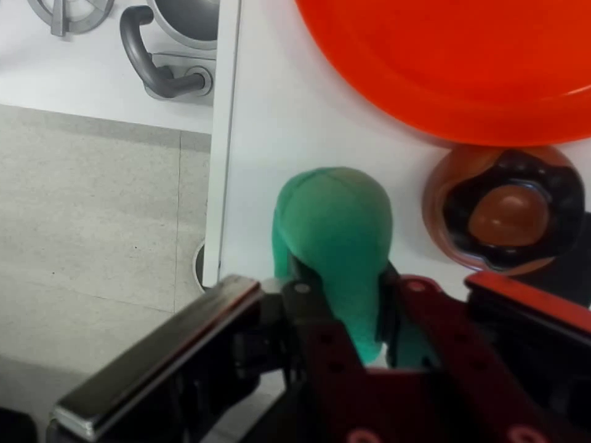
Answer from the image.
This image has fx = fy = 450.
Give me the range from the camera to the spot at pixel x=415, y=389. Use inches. That's 3.7in.
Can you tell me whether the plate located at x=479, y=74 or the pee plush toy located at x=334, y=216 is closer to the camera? The pee plush toy, by the look of it.
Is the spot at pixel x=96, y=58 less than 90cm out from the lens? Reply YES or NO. YES.
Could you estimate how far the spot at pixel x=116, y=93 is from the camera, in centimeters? 60.0cm, roughly.
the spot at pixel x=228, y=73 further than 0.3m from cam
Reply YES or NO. NO.
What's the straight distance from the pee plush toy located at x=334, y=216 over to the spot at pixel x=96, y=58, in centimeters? Roughly 56.2cm in a straight line.
